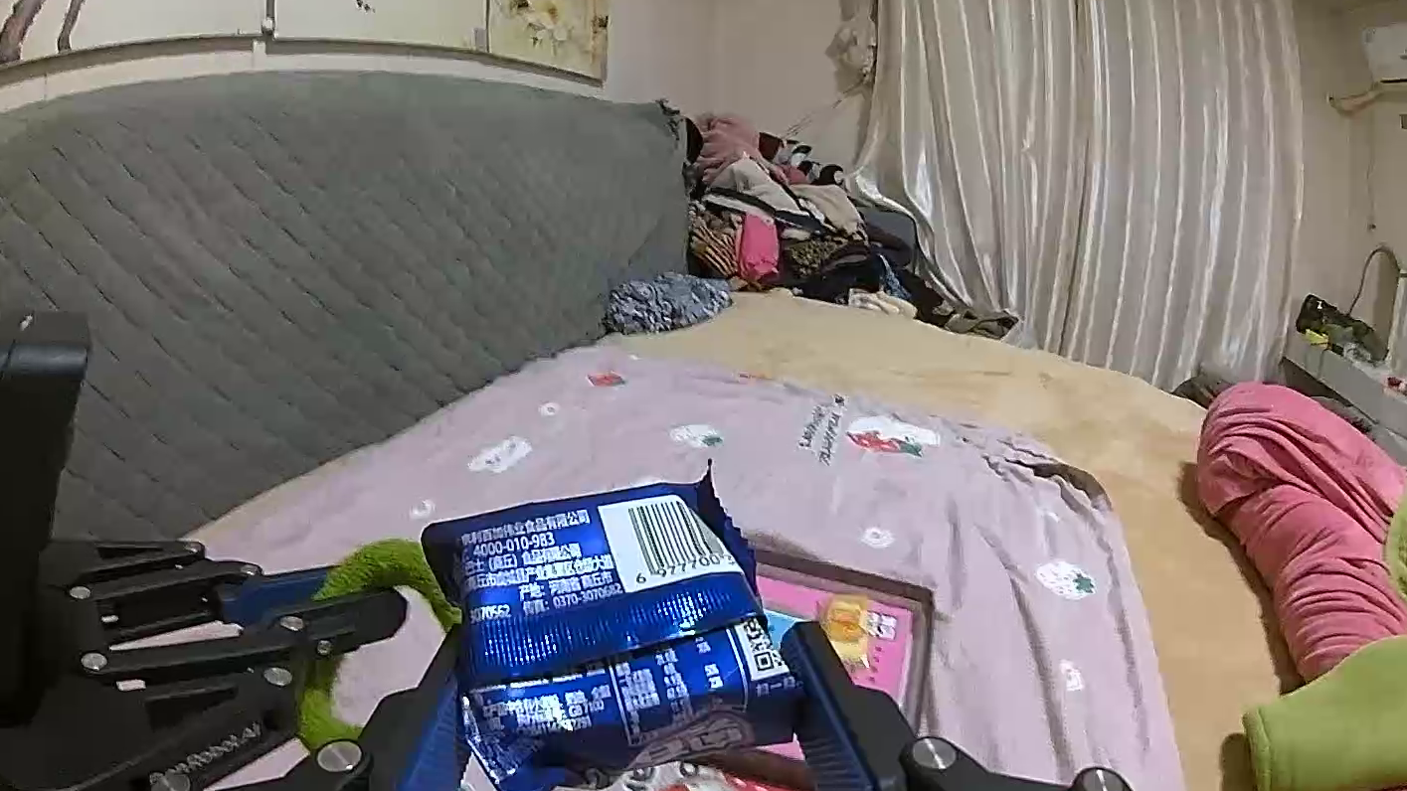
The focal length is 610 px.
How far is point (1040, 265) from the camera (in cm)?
208.1
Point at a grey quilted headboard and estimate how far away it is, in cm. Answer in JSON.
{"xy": [298, 264], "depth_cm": 72.8}
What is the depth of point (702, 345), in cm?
130.0
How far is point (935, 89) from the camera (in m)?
1.952
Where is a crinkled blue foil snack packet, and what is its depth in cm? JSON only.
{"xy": [614, 632], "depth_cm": 10.2}
